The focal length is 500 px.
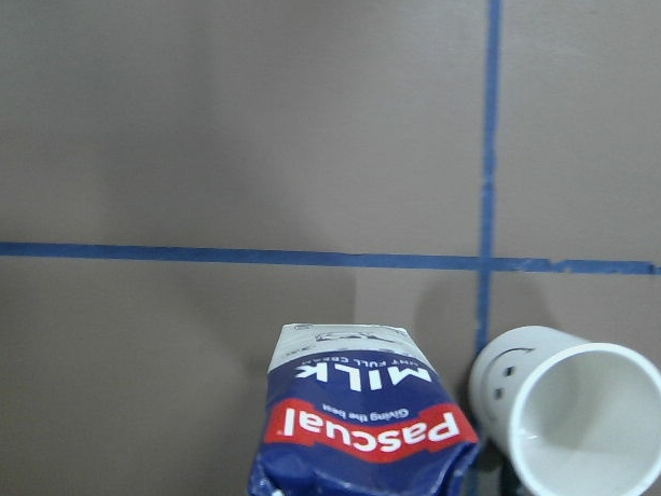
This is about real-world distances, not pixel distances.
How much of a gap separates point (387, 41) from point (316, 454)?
293 mm

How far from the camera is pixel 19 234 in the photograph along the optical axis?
343 mm

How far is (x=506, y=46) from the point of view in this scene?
1.181 feet

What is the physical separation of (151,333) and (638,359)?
1.008 feet

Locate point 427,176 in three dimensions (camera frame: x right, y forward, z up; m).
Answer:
(0.069, 0.360, 0.051)

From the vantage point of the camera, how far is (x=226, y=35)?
350 millimetres

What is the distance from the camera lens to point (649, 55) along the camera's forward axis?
367mm

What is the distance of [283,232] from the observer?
355 mm

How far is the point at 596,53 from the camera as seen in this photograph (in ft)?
1.196

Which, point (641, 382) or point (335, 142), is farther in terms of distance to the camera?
point (335, 142)

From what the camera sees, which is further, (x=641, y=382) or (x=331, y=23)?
(x=331, y=23)

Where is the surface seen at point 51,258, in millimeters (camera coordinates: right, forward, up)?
(-193, 345, -7)

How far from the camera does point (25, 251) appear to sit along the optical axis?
0.344m

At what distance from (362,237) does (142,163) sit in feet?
0.533

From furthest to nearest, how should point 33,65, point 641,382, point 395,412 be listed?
1. point 33,65
2. point 641,382
3. point 395,412

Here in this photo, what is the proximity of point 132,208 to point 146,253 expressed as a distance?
3.3 cm

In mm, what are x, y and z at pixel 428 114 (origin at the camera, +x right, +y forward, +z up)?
(70, 359, 95)

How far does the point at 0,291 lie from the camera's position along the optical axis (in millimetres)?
343

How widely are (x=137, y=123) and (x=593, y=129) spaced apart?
326mm

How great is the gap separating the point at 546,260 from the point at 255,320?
215 mm

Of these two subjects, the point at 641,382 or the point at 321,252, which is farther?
the point at 321,252

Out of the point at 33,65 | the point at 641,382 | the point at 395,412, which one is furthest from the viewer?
the point at 33,65

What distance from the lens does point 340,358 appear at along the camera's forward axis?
0.211m
